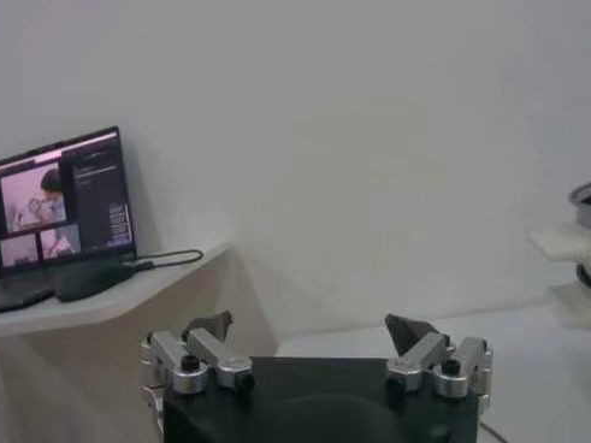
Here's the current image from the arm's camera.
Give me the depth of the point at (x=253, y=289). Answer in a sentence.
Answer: The point at (x=253, y=289) has a depth from the camera of 29.7 in.
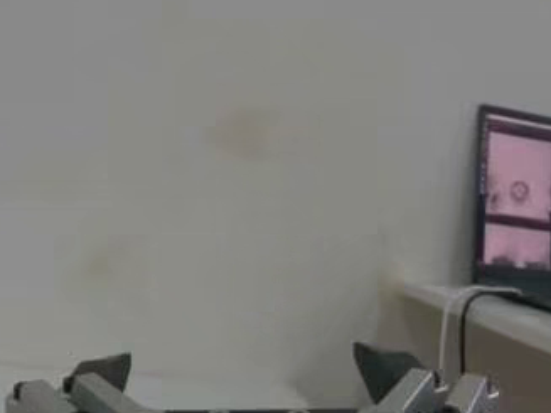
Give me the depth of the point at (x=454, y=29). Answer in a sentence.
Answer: The point at (x=454, y=29) has a depth from the camera of 31.5 in.
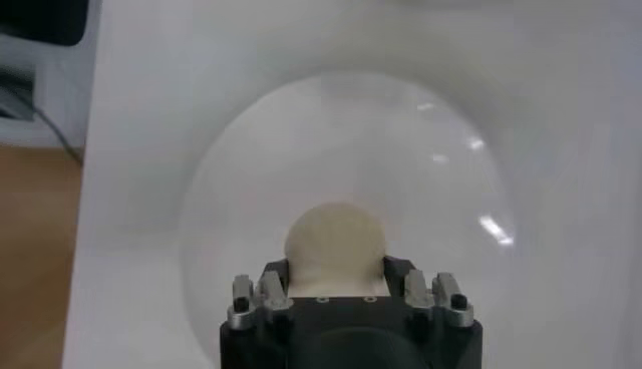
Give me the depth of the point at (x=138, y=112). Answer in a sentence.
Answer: The point at (x=138, y=112) has a depth from the camera of 10.8 in.
